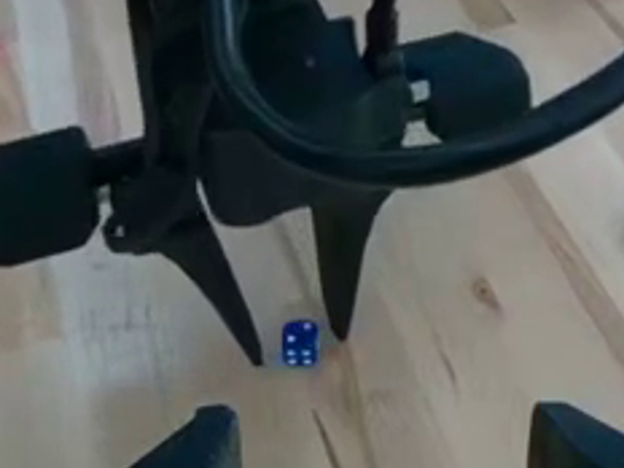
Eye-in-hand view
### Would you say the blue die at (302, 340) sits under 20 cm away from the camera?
No.

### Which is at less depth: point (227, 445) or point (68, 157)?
Going with point (227, 445).

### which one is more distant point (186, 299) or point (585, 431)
The more distant is point (186, 299).

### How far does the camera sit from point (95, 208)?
The camera is 27.9 cm from point (95, 208).

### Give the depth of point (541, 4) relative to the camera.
Approximately 49.4 cm.

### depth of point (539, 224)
About 38.6 cm from the camera.

